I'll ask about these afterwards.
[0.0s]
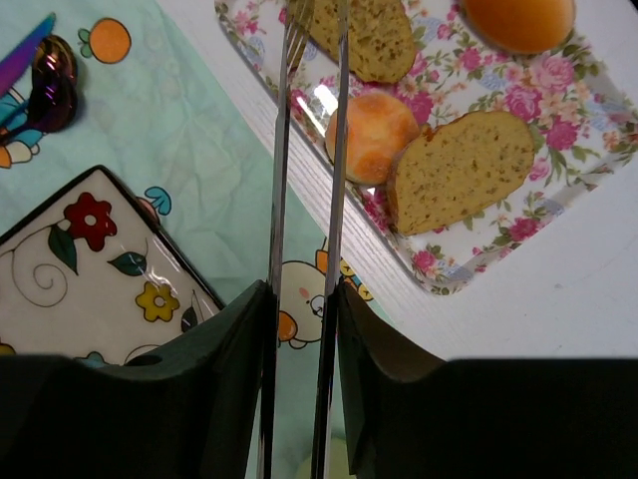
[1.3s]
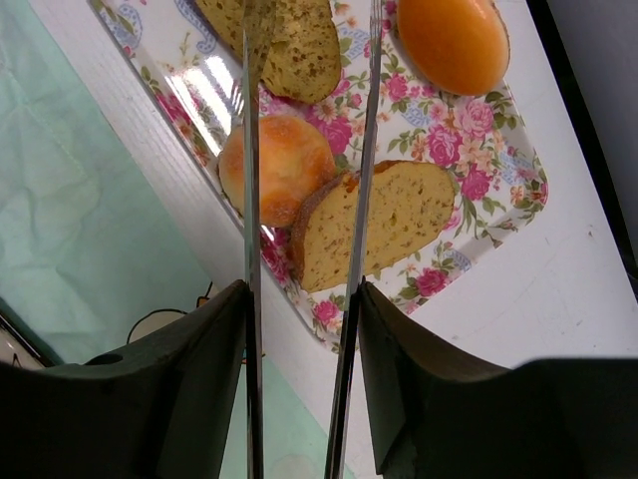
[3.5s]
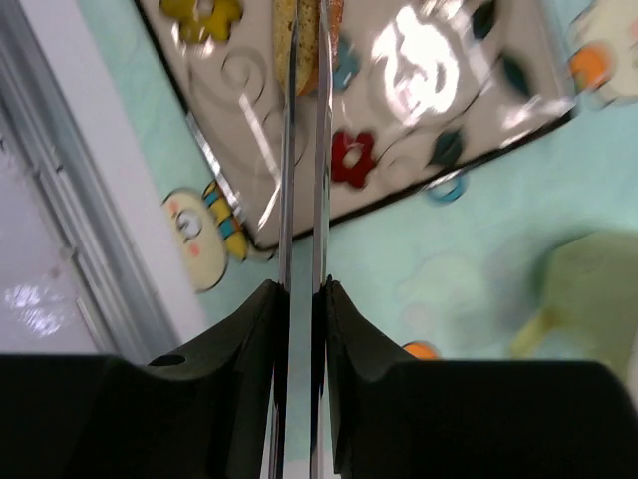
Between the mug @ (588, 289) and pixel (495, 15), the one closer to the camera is the mug @ (588, 289).
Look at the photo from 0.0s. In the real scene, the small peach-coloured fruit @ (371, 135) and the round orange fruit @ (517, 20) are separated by 13.3 centimeters, point to point.
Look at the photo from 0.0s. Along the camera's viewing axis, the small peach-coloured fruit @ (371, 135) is 27.1 centimeters out.
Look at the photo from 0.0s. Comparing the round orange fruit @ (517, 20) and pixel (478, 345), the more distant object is pixel (478, 345).
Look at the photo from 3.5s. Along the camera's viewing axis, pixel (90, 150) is 27.3 centimeters out.
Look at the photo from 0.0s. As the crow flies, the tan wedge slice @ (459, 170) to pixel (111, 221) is 26.0 centimeters.
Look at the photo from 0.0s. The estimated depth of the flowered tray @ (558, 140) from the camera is 30.9 centimeters.
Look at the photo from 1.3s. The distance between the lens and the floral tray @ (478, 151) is 29.3 centimeters.
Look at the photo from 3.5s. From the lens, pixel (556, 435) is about 3.0 centimeters away.
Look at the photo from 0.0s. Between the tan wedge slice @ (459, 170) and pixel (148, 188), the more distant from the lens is pixel (148, 188).
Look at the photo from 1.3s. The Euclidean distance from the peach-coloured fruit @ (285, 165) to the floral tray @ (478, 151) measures 16.2 centimeters.
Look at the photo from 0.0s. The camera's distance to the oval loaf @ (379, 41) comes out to 27.6 centimeters.
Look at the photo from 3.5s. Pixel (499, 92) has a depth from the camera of 22.6 centimeters.
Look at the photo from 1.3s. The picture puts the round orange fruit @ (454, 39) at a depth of 23.4 centimeters.
